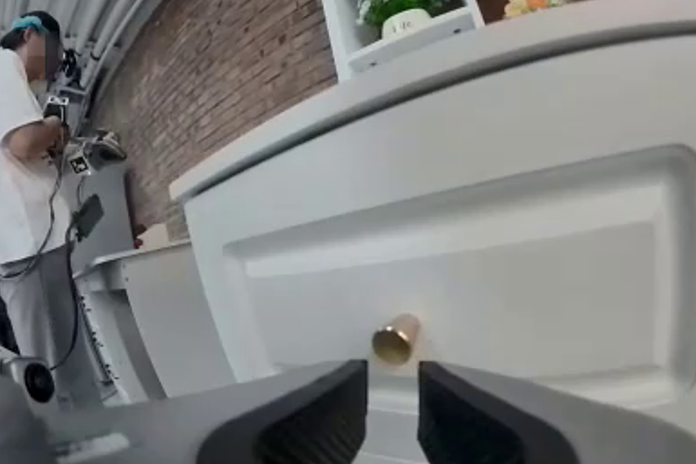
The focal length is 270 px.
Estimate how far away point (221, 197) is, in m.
0.179
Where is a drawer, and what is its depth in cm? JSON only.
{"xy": [479, 269], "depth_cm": 11.6}
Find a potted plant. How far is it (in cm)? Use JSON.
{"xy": [404, 4], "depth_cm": 48.2}
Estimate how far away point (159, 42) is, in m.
1.266
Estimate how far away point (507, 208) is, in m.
0.108
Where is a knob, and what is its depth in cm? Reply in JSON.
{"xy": [393, 340], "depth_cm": 12.0}
